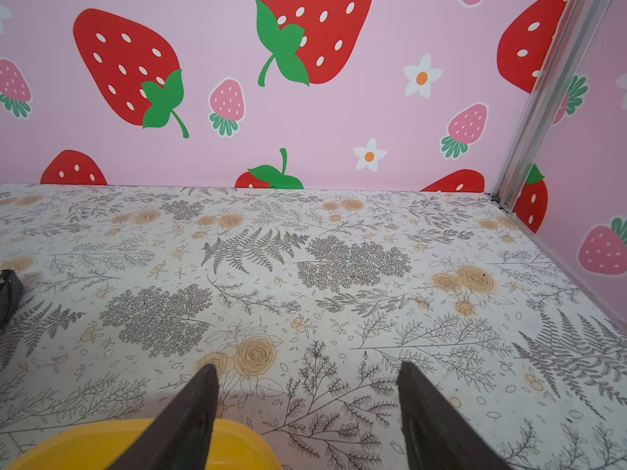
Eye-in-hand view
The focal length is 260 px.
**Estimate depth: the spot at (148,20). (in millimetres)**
around 419 mm

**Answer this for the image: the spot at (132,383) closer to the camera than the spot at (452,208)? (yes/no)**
yes

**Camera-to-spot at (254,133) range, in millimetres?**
around 509 mm

